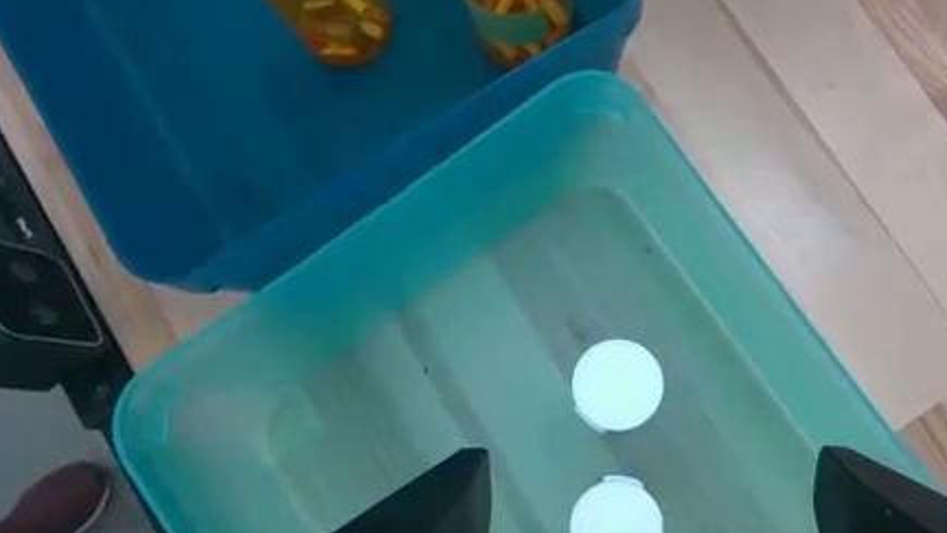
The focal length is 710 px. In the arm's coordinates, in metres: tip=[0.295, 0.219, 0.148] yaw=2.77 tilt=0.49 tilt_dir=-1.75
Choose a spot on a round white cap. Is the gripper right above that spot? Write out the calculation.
Round white cap: at (617, 378)
Spot straight below the gripper: (651, 456)
Gap right in the picture ≈ -0.010 m
Gap up in the picture ≈ 0.023 m
Picture right, in the arm's axes = (cos(yaw), sin(yaw)) = (cos(2.77), sin(2.77)) = (-0.932, 0.363)
Picture up, in the arm's axes = (-sin(yaw), cos(yaw)) = (-0.363, -0.932)
Move = gap right * picture right + gap up * picture up = -0.010 * (-0.932, 0.363) + 0.023 * (-0.363, -0.932) = (0.001, -0.025) m
New position = tip + move = (0.295, 0.219) + (0.001, -0.025) = (0.296, 0.194) m
Length of the move = sqrt(0.001^2 + (-0.025)^2) = 0.025 m
Lined up (within 0.02 m)? 0.025 >= 0.02, so no
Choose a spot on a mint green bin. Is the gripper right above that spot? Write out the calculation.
Mint green bin: at (560, 244)
Spot straight below the gripper: (651, 456)
Gap right in the picture ≈ -0.034 m
Gap up in the picture ≈ 0.080 m
Picture right, in the arm's axes = (cos(yaw), sin(yaw)) = (cos(2.77), sin(2.77)) = (-0.932, 0.363)
Picture up, in the arm's axes = (-sin(yaw), cos(yaw)) = (-0.363, -0.932)
Move = gap right * picture right + gap up * picture up = -0.034 * (-0.932, 0.363) + 0.080 * (-0.363, -0.932) = (0.003, -0.087) m
New position = tip + move = (0.295, 0.219) + (0.003, -0.087) = (0.298, 0.132) m
Length of the move = sqrt(0.003^2 + (-0.087)^2) = 0.087 m
Lined up (within 0.02 m)? 0.087 >= 0.02, so no
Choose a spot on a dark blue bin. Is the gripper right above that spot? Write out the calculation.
Dark blue bin: at (237, 148)
Spot straight below the gripper: (651, 456)
Gap right in the picture ≈ -0.166 m
Gap up in the picture ≈ 0.122 m
Picture right, in the arm's axes = (cos(yaw), sin(yaw)) = (cos(2.77), sin(2.77)) = (-0.932, 0.363)
Picture up, in the arm's axes = (-sin(yaw), cos(yaw)) = (-0.363, -0.932)
Move = gap right * picture right + gap up * picture up = -0.166 * (-0.932, 0.363) + 0.122 * (-0.363, -0.932) = (0.110, -0.174) m
New position = tip + move = (0.295, 0.219) + (0.110, -0.174) = (0.405, 0.045) m
Length of the move = sqrt(0.110^2 + (-0.174)^2) = 0.206 m
Lined up (within 0.02 m)? 0.206 >= 0.02, so no
